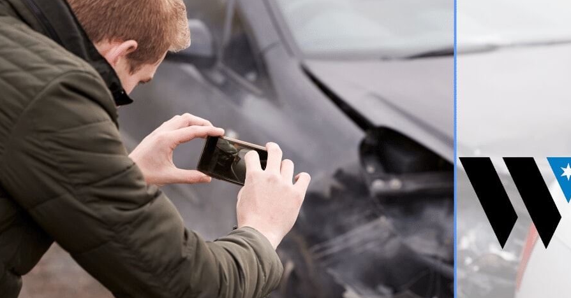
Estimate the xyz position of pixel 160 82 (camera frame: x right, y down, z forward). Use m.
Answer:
(-0.45, -0.24, 2.82)

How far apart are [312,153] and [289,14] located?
0.52m

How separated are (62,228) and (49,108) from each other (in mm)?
174

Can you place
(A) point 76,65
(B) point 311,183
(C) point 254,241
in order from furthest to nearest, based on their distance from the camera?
(B) point 311,183, (C) point 254,241, (A) point 76,65

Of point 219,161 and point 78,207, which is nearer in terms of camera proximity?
point 78,207

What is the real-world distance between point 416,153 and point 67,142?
1.29 m

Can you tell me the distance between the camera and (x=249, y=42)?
2564 millimetres

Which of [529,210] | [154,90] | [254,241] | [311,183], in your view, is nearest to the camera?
[254,241]

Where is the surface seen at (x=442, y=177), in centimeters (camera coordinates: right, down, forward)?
(43, 8, 215)

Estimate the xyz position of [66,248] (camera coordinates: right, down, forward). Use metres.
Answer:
(-0.32, 0.14, 1.14)

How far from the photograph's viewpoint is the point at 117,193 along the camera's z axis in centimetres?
109

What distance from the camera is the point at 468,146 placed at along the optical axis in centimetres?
211

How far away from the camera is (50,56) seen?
42.7 inches

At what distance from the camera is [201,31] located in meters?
2.59

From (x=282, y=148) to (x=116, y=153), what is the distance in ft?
4.16

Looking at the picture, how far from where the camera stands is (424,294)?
2164 mm

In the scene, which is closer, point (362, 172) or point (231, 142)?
point (231, 142)

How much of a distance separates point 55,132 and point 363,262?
4.38 ft

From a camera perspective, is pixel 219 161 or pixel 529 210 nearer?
pixel 219 161

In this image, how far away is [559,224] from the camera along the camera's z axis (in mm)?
1702

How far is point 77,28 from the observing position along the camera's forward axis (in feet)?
3.92

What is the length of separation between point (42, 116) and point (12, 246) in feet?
0.86

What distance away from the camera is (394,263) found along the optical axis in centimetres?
218
